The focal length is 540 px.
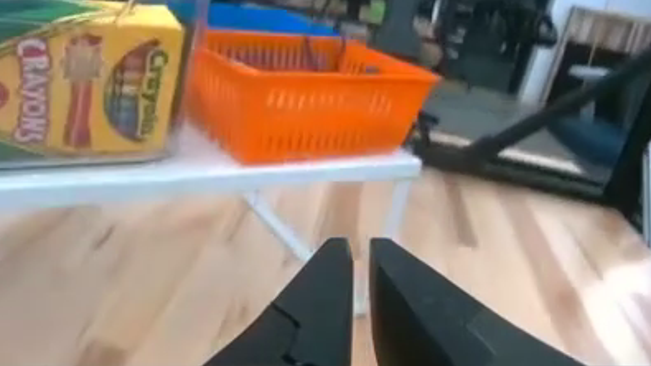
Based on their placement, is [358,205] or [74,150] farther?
[358,205]

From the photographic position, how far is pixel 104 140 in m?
0.26

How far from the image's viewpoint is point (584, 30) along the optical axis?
4131 millimetres

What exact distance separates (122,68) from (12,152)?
64mm

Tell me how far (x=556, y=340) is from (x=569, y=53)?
4.31 metres

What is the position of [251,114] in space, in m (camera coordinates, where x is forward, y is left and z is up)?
(0.294, 0.041, 0.038)

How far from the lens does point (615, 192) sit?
0.78 meters

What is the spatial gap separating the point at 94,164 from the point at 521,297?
39.9 cm

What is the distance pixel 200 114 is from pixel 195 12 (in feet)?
0.28

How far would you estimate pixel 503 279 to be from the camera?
52.5cm

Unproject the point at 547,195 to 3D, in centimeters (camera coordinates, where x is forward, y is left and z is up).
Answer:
(76.3, -31.6, -1.7)

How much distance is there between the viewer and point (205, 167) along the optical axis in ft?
0.96

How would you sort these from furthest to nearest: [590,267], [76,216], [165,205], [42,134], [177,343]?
[590,267] > [165,205] > [76,216] > [177,343] > [42,134]

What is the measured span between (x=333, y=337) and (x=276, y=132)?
0.809 ft

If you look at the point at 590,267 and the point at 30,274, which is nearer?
the point at 30,274

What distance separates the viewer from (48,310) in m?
0.36

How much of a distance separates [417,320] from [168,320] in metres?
0.34

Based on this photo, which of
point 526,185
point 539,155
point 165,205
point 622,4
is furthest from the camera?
point 622,4

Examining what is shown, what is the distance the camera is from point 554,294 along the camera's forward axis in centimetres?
51.8

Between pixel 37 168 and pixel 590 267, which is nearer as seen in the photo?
pixel 37 168

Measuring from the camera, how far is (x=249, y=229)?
1.684 ft

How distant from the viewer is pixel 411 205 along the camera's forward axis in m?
0.64

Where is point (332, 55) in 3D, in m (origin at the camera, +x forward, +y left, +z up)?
(0.428, -0.005, 0.103)
